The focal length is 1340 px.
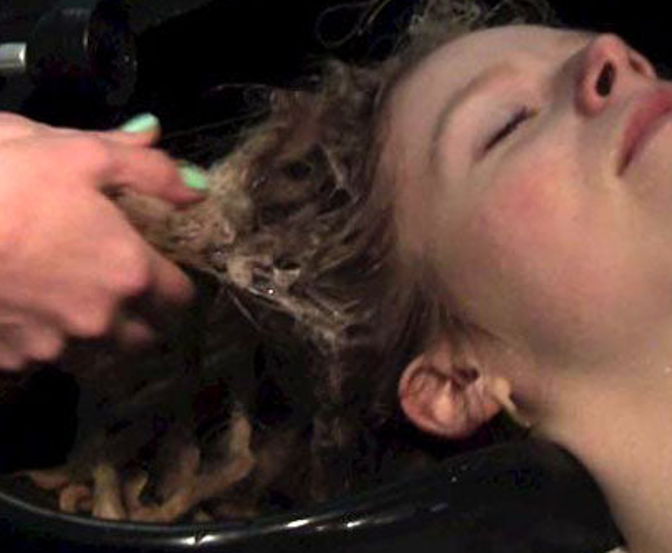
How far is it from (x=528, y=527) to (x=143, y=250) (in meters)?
0.26

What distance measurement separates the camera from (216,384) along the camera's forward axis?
35.0 inches

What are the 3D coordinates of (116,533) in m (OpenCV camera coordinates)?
(-0.10, 0.12, 0.64)

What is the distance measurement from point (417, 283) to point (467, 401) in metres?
0.08

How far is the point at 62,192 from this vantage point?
72cm

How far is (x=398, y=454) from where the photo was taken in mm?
879

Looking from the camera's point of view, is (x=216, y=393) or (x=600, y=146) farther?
(x=216, y=393)

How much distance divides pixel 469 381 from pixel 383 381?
0.25 feet

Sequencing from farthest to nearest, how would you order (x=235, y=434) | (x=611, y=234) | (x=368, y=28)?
(x=368, y=28), (x=235, y=434), (x=611, y=234)

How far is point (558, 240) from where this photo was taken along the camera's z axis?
29.6 inches

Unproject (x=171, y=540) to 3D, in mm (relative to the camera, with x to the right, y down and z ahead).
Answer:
(-77, 123, 632)

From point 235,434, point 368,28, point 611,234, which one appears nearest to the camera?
point 611,234

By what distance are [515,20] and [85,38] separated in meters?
0.37

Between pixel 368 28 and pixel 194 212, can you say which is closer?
pixel 194 212

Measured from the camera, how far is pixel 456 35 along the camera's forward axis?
3.11 feet

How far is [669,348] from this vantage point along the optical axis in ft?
2.43

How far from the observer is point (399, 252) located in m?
0.86

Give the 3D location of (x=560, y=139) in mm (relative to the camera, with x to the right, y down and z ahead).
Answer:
(130, -79, 769)

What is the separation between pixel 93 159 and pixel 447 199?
0.71ft

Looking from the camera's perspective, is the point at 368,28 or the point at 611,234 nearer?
the point at 611,234

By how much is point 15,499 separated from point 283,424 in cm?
27

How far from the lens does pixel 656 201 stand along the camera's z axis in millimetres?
736

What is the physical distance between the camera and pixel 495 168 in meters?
0.79
